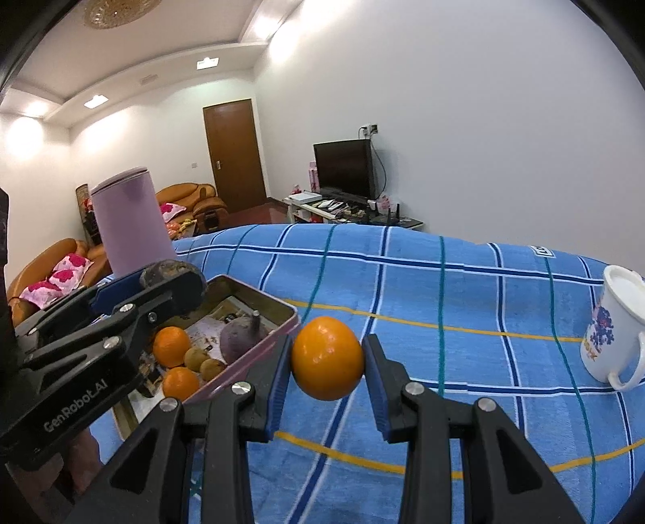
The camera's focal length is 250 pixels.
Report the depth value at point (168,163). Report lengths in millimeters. 3218 mm
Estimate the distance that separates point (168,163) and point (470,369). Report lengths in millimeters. 4569 mm
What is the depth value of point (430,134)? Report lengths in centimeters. 116.7 cm
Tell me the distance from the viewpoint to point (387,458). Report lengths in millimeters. 136 mm
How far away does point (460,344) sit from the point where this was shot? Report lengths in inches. 8.6 in
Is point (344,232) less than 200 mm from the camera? nope
